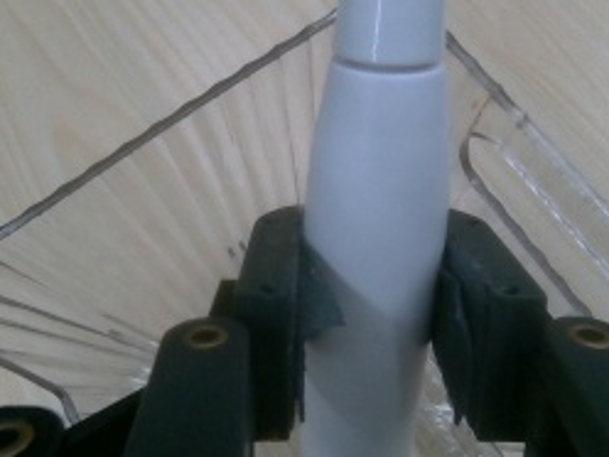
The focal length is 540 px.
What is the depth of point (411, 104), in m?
0.077
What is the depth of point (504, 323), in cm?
7.3
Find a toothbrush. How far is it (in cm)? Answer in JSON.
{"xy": [379, 165], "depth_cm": 8.0}
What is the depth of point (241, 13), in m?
0.236
